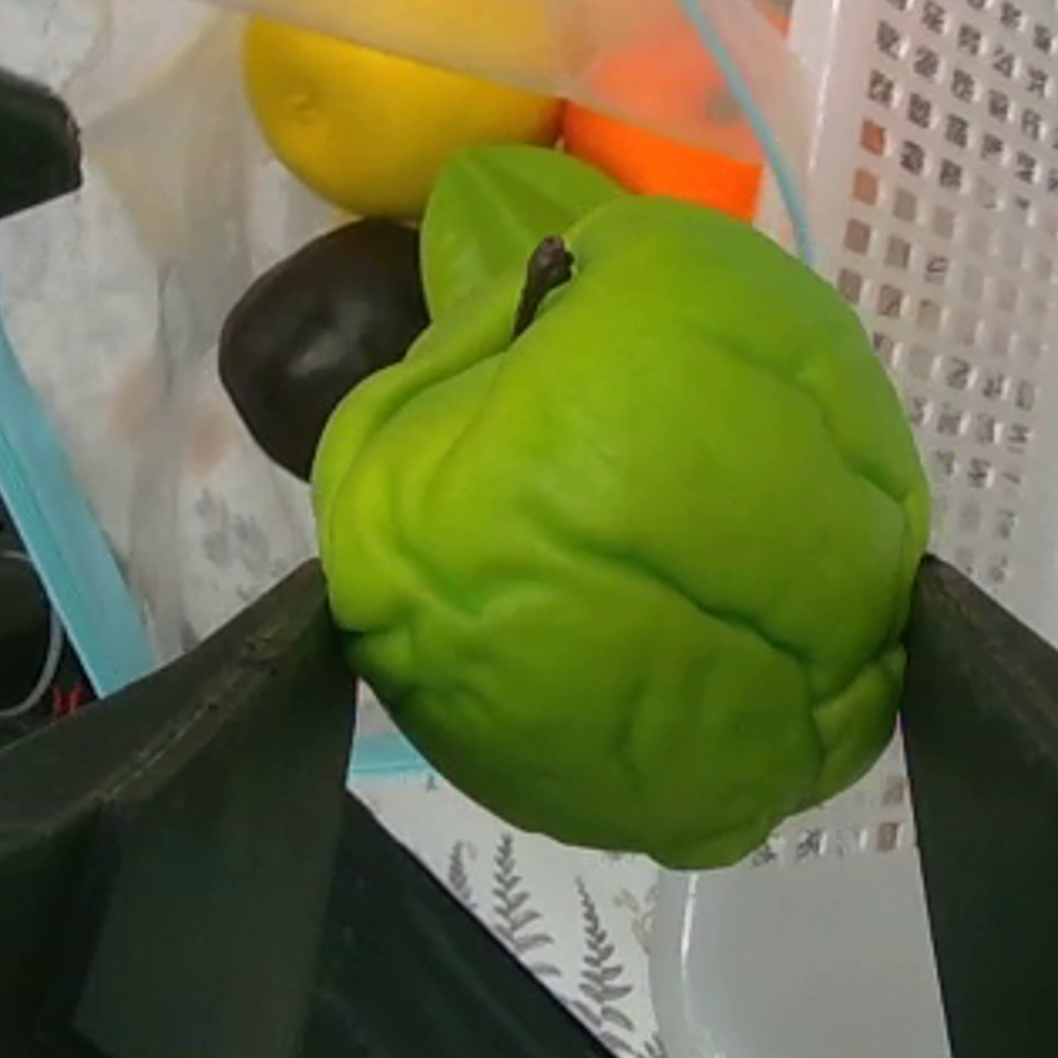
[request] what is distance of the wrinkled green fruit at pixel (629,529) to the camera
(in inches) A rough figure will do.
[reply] 5
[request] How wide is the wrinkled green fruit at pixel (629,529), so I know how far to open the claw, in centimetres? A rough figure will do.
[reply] 6
